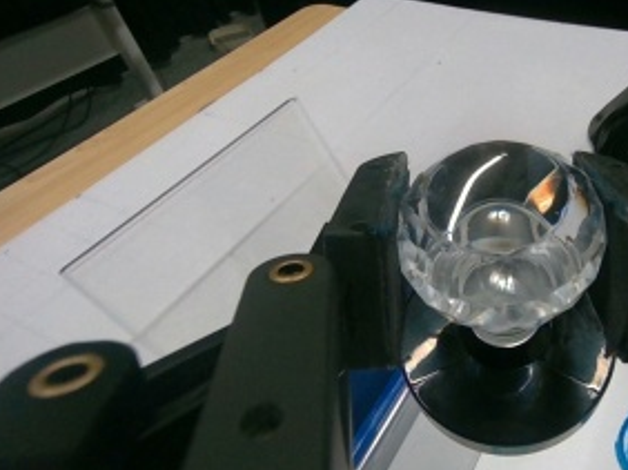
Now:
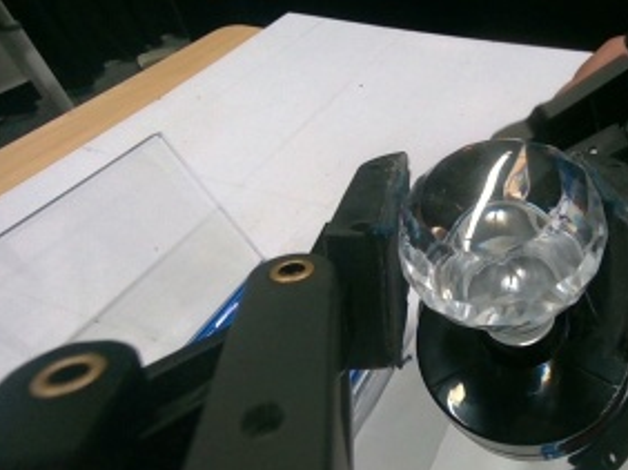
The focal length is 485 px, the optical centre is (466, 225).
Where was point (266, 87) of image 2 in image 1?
[353, 63]
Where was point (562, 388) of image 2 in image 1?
moved
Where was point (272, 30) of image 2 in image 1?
[355, 9]
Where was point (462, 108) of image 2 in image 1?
[533, 85]
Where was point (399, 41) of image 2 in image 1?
[473, 21]
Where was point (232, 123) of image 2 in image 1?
[326, 94]
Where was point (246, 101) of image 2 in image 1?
[336, 75]
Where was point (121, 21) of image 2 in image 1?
out of view
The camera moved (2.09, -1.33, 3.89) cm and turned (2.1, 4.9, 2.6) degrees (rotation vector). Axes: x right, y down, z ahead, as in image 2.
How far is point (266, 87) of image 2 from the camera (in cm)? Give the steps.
Same point in image 1: (353, 63)
Lens distortion: small
Corrected for the turn = (353, 63) rotated by (-2.1, -4.9, -2.6) degrees = (303, 85)
Parallax in x = 303 - 266 = 37 px
Pixels from centre = 303 - 466 = -163 px
Depth = (focal length * move right - pixels from centre * move ahead) / parallax = (485 * 2.09 - (-163) * 3.89) / 37 = (1013.65 - (-634.07)) / 37 = 1647.72 / 37 = 44.5 cm
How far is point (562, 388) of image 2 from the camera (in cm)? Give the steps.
Same point in image 1: it moved, so can't triangulate
Depth ≈ 10.0 cm
